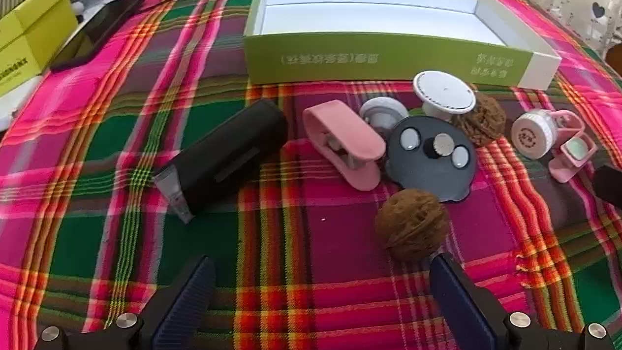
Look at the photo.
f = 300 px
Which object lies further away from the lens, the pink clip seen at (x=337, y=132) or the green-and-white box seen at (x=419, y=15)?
green-and-white box
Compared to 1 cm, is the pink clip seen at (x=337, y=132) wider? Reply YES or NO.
YES.
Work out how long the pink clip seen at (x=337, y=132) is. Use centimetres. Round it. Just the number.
5
